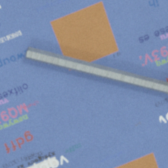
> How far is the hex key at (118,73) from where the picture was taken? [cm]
19.3 cm
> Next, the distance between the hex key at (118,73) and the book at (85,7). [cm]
3.6 cm
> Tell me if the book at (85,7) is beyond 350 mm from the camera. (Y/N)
N
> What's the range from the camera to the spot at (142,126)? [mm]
208 mm
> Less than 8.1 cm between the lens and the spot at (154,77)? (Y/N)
N
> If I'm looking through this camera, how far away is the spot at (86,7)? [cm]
18.6 cm
